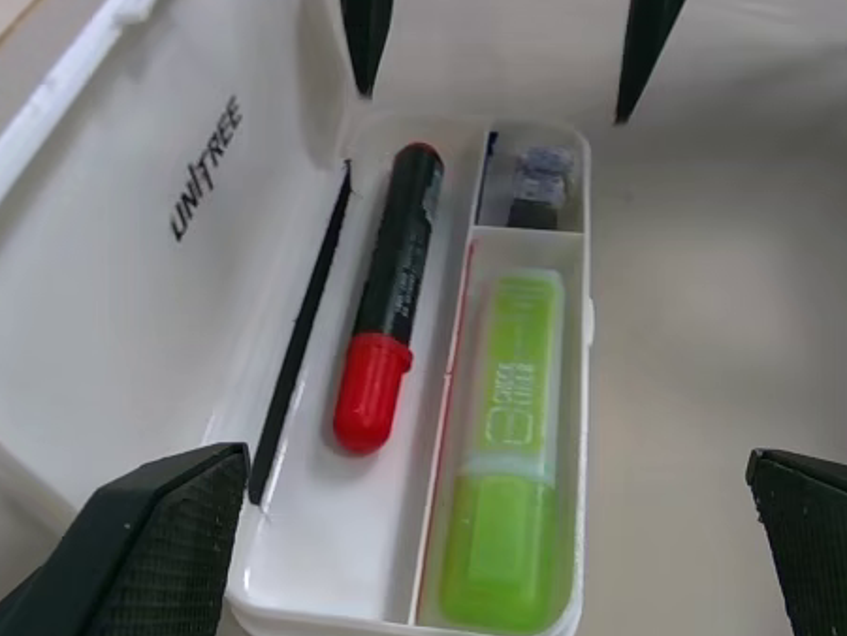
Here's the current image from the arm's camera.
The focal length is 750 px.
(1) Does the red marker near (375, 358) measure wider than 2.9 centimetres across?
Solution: nope
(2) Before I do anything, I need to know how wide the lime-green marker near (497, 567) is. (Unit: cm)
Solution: 2.3 centimetres
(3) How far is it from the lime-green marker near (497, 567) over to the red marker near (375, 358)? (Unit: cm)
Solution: 6.9 centimetres
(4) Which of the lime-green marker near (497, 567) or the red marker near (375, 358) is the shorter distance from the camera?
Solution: the lime-green marker
